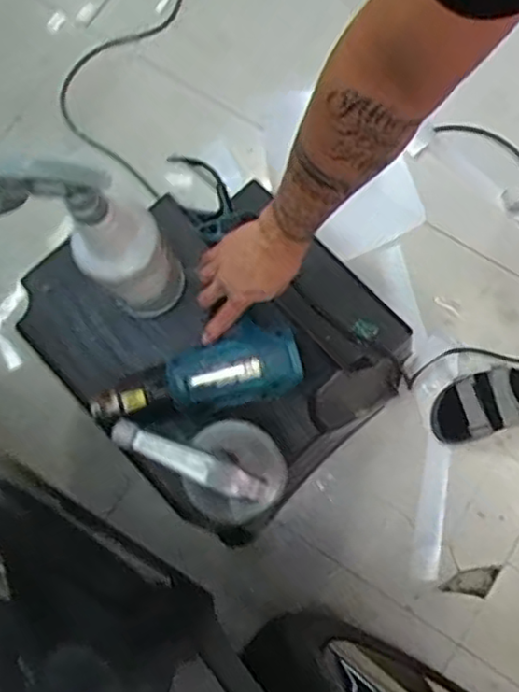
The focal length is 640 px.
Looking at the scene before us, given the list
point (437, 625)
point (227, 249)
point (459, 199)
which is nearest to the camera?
point (227, 249)

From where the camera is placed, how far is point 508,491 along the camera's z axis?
1.106m

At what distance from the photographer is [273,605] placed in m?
1.152

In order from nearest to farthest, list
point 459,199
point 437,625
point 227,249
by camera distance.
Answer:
point 227,249
point 437,625
point 459,199

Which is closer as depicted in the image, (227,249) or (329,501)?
(227,249)

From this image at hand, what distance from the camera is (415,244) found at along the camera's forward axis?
118.6 cm

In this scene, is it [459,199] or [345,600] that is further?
[459,199]

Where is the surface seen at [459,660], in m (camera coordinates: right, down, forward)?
(0.331, 0.520, 1.060)

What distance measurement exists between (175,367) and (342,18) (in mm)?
1001

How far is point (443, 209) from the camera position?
1186mm

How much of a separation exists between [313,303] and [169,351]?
224 mm

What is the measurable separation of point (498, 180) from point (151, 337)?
29.77 inches

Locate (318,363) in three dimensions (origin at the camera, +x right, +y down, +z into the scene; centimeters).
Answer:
(6.8, 2.0, 73.8)

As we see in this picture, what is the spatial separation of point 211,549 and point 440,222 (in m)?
0.722

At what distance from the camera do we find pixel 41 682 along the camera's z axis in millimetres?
524

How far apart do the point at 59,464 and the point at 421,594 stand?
2.128 feet

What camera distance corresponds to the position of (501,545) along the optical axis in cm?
109.6

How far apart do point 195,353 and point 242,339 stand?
0.053m

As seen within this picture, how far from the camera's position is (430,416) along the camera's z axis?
1.133 metres

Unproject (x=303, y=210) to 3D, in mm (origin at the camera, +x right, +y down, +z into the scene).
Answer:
(37, -112, 533)

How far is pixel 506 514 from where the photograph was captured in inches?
43.28

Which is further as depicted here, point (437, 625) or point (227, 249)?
point (437, 625)

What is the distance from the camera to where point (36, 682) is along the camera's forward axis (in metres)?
0.521
